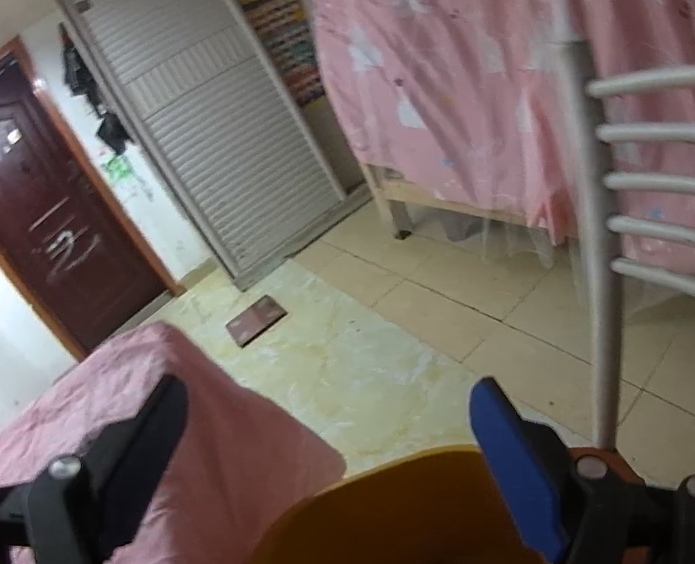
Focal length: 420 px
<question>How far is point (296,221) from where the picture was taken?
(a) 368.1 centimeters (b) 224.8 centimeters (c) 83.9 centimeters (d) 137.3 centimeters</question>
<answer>(b)</answer>
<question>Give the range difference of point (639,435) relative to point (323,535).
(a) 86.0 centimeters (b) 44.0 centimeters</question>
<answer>(b)</answer>
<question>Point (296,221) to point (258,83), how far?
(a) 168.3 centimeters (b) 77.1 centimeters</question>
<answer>(b)</answer>
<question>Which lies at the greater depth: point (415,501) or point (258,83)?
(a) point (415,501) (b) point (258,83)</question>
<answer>(b)</answer>
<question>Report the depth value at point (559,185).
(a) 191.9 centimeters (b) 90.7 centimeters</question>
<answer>(b)</answer>
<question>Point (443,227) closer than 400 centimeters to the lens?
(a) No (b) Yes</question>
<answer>(b)</answer>
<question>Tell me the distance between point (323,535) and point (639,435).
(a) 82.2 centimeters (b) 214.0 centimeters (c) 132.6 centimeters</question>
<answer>(a)</answer>
